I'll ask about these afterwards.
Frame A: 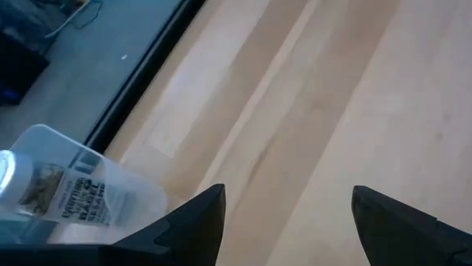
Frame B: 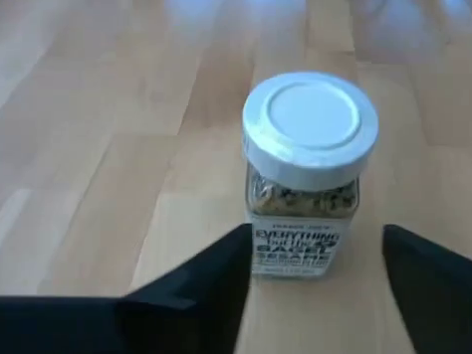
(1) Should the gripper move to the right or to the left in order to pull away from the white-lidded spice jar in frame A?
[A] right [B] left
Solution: A
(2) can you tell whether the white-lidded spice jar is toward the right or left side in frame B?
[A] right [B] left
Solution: A
